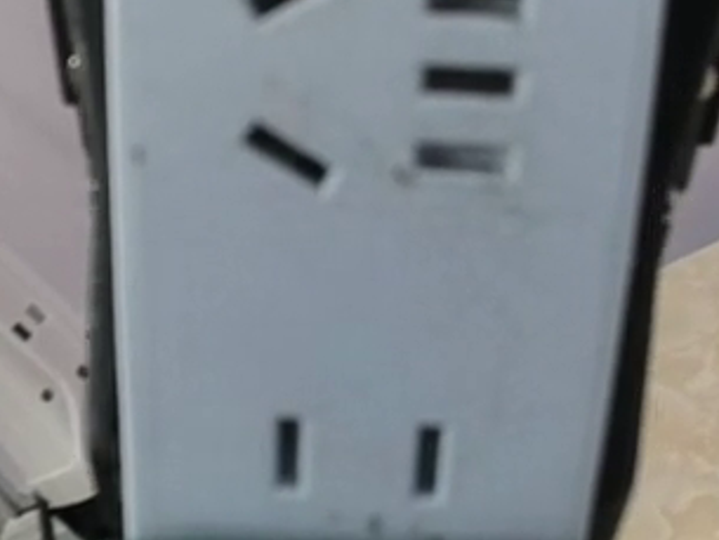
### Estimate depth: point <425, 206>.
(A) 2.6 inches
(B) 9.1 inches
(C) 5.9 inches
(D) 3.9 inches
D

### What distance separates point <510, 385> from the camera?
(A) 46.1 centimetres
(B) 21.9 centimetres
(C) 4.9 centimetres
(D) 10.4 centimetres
D

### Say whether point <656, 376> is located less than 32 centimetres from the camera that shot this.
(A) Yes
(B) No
B

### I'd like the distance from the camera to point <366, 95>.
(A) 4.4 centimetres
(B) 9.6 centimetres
B

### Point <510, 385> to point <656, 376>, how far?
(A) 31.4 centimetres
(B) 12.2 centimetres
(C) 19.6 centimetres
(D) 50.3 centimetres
D

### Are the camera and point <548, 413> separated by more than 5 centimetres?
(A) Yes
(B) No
A

